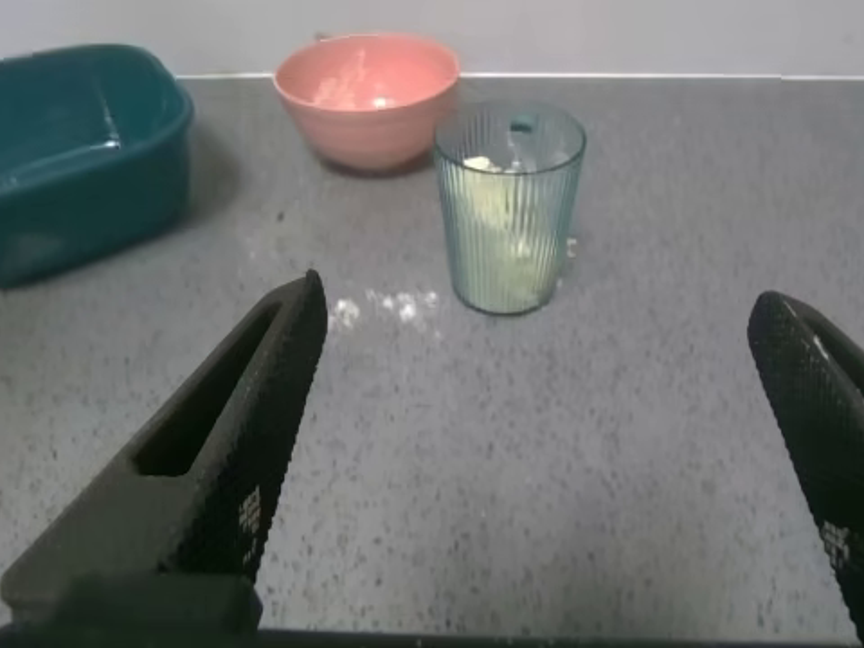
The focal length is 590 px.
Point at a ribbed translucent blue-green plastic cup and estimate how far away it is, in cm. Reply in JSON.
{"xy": [508, 206], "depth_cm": 31.3}
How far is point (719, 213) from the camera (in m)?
0.456
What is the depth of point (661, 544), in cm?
27.4
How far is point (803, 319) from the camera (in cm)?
10.4
